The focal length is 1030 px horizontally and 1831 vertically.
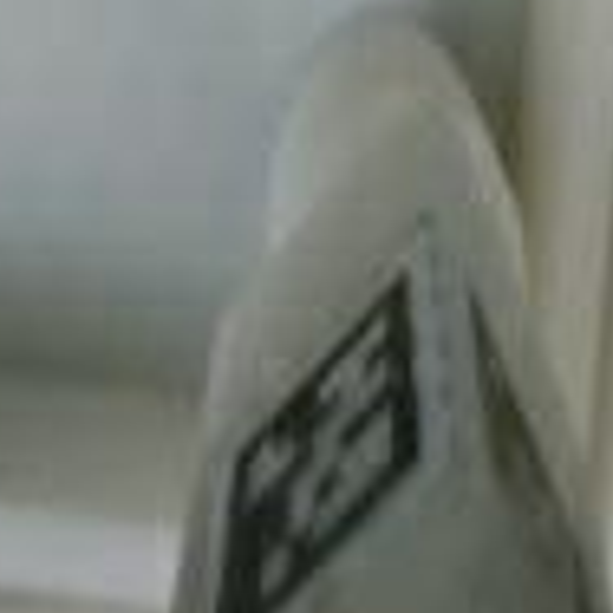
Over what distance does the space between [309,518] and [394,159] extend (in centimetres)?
3.5

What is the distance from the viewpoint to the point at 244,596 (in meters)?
0.085

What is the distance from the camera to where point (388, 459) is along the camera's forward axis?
0.081 metres

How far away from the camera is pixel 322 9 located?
148 millimetres

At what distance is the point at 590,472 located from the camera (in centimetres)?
13.2

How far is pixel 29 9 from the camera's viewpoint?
0.483 feet

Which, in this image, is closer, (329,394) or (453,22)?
(329,394)

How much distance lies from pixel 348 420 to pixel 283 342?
0.018m

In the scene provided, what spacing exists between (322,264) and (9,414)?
0.197 ft

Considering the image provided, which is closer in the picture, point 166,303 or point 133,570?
point 133,570

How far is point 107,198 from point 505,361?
7.6cm

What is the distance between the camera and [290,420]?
0.314ft

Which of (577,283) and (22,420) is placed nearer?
(577,283)

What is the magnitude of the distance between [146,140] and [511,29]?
54mm

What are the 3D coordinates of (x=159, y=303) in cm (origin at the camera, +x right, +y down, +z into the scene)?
(-2.2, 0.0, 15.6)

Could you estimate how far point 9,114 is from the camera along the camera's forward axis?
15.0 centimetres

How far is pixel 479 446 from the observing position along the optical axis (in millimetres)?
76

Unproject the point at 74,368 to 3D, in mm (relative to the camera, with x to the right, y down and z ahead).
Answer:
(-35, 5, 157)

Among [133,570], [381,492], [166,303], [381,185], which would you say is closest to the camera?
[381,492]

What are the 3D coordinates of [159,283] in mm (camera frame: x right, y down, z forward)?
(-22, -2, 155)

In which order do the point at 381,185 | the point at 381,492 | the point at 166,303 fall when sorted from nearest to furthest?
1. the point at 381,492
2. the point at 381,185
3. the point at 166,303

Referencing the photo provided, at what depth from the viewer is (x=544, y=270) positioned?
13.2 cm
